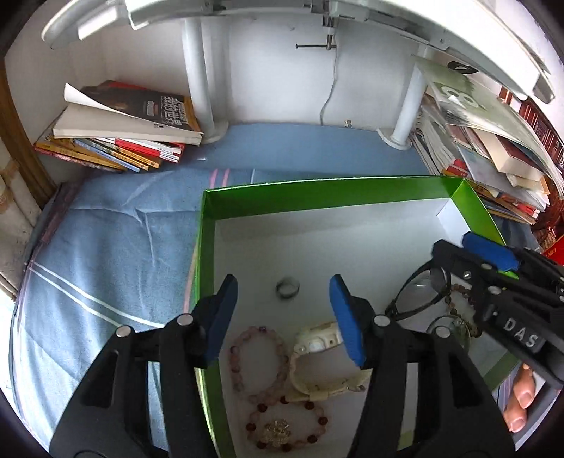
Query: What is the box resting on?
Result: A blue cloth-covered surface
Query: whats closer to the camera the point located at (317, 366) or pixel (366, 113)
Result: The point located at (317, 366)
Query: The green box located at (327, 193) is how far from the camera in centimetres? Round it.
Result: 17 centimeters
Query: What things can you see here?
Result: A green and white box, a ring, beaded bands, a cream-coloured band, a dark curved object, books, papers and black gripper parts.
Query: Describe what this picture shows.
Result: Black gripper jaws reach over an open box with a green rim and white inside that holds a ring, beaded bands and a few other small items, with stacks of books and papers behind it.
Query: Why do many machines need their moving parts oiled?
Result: Oil reduces friction between the parts, so they wear more slowly and run cooler.
